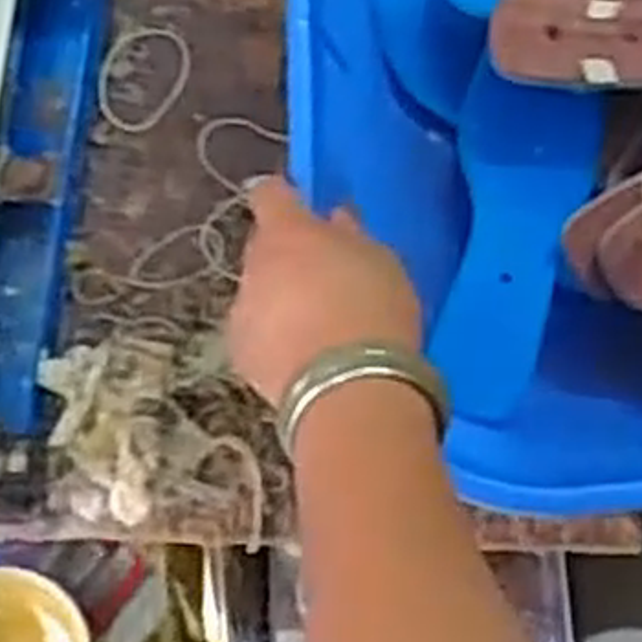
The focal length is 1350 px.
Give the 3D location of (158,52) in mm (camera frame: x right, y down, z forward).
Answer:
(-108, -179, 901)

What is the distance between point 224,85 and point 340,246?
0.337 metres

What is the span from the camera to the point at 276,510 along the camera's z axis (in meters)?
0.809

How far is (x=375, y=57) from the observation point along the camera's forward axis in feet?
2.633

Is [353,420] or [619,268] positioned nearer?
[353,420]

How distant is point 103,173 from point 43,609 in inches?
15.63

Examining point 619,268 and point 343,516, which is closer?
point 343,516

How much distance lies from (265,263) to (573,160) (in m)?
0.265

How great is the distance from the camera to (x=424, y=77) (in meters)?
0.799

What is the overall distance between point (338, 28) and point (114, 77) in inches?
7.02

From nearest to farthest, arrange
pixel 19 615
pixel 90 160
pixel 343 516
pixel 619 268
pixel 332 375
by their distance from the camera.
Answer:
1. pixel 343 516
2. pixel 332 375
3. pixel 619 268
4. pixel 90 160
5. pixel 19 615

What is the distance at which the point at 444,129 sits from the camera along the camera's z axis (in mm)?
809

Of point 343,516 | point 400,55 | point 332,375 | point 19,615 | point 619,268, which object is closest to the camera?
point 343,516

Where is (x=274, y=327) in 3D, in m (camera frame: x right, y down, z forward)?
(-0.019, 0.002, 0.566)

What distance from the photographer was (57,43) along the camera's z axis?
877mm

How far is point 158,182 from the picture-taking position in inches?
34.46

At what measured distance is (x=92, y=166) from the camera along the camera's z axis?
34.69 inches

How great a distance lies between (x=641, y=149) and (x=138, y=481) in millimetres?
340

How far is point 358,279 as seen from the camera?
58.4 cm

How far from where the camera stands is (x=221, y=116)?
0.886m

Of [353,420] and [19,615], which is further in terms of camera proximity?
[19,615]

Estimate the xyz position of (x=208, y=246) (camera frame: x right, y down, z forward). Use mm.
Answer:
(-70, -47, 852)

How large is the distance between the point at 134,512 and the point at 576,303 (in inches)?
10.84
